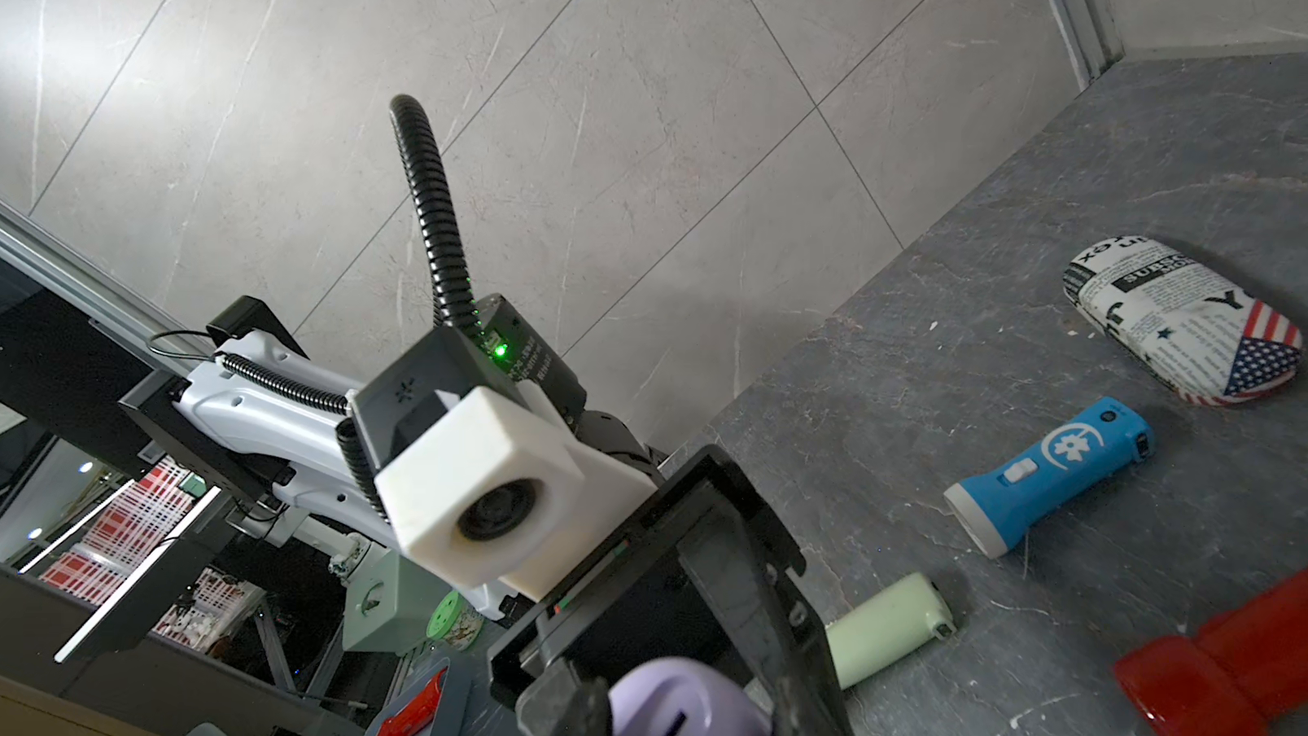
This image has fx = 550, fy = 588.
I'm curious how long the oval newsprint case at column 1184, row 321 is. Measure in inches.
approx. 6 inches
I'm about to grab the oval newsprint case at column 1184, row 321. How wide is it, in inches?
approx. 3 inches
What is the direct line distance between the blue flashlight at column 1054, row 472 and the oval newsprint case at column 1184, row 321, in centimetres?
approx. 11 centimetres
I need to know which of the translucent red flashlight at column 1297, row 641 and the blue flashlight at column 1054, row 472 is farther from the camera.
the blue flashlight
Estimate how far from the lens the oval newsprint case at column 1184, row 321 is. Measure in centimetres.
approx. 32 centimetres
